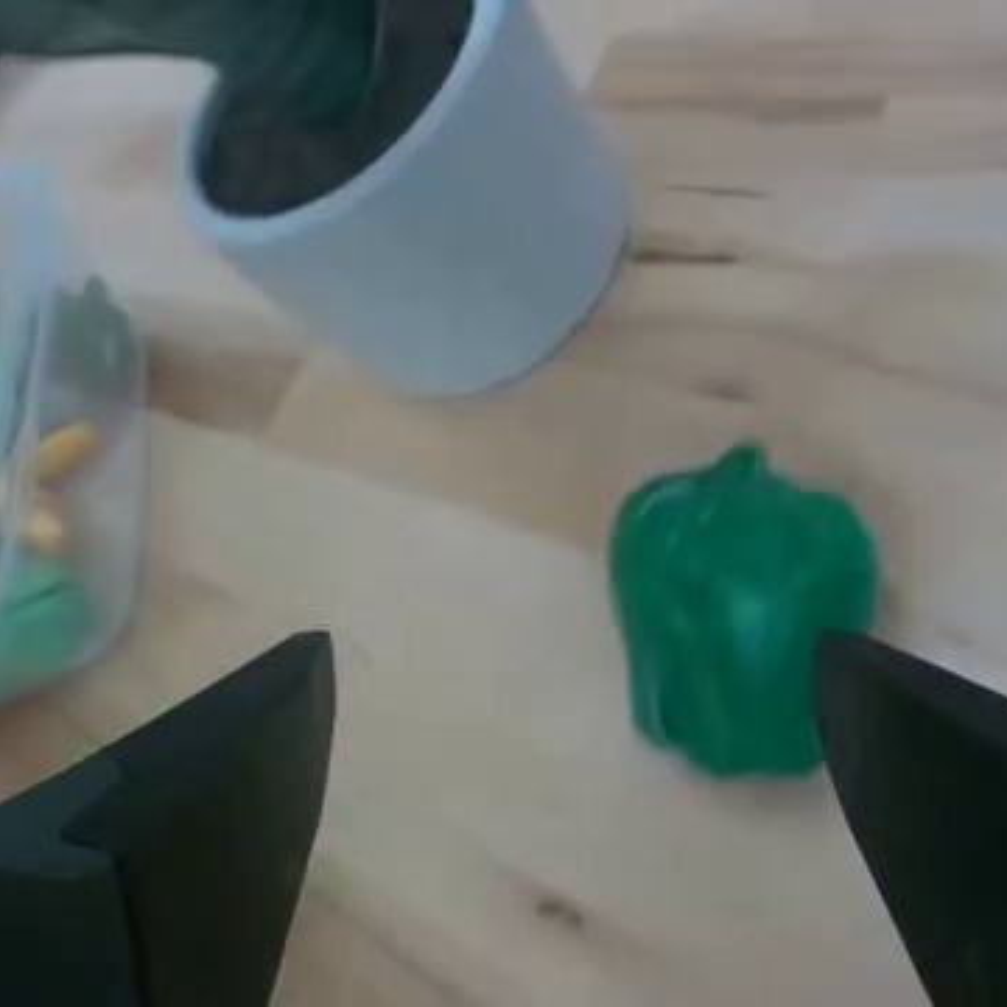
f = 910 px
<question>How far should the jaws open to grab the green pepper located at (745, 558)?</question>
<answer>4.3 cm</answer>
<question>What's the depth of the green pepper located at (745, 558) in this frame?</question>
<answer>14.9 cm</answer>
